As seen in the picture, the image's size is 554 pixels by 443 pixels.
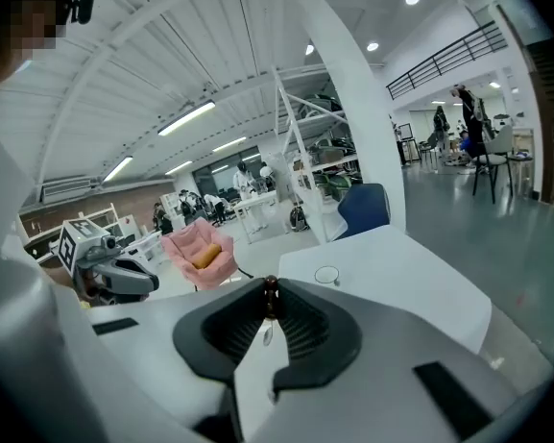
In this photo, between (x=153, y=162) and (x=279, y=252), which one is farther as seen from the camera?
(x=153, y=162)

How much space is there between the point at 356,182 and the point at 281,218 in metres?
1.561

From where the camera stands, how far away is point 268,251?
228.8cm

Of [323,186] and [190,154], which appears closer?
[323,186]

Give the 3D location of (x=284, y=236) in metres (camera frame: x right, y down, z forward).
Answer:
(0.136, 0.275, 2.589)

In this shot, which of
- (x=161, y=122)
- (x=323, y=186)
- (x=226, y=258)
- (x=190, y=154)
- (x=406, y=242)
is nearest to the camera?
(x=406, y=242)

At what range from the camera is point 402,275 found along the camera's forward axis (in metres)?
0.401

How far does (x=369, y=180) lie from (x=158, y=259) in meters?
4.866

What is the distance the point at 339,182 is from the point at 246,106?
3.195 m

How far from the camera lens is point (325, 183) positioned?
1.703 metres

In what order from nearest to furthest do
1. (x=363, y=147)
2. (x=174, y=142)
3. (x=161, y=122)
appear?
(x=363, y=147), (x=161, y=122), (x=174, y=142)

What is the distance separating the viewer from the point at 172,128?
6.430 feet

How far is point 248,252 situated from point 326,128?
2232 mm

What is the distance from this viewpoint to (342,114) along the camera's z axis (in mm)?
1026

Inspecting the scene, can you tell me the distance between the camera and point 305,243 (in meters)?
2.135

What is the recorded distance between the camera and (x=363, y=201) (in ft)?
3.206

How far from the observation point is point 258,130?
15.302 feet

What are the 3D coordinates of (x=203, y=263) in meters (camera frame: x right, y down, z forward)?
(-0.788, 0.462, 1.443)

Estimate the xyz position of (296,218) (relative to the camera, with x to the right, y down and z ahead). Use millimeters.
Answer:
(332, -49, 2502)

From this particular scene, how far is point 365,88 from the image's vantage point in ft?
2.343

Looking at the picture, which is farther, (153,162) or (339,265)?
(153,162)

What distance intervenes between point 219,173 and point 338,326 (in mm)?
5280

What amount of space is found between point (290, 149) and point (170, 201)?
4.299 meters
